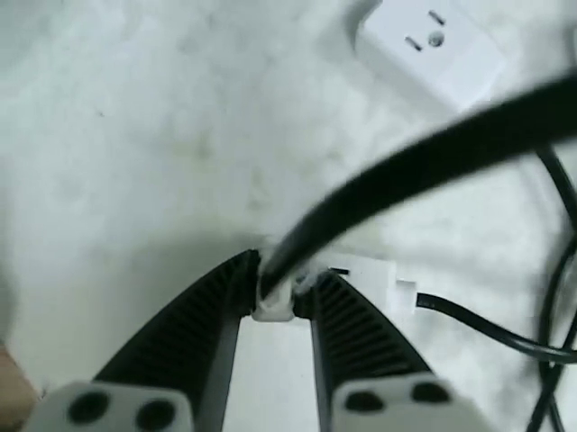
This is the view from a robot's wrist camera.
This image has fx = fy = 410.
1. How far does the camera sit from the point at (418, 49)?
13.3 centimeters.
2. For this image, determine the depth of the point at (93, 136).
15.7 centimeters or so.
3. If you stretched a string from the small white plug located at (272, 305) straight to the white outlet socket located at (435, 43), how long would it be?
Looks like 9.9 centimeters.
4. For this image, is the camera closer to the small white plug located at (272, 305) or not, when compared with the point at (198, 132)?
Yes.
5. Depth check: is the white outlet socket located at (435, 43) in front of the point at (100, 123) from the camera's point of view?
Yes.
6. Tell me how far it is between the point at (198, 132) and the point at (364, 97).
That's roughly 6.4 centimeters.
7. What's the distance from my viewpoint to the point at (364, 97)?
About 15.2 centimeters.
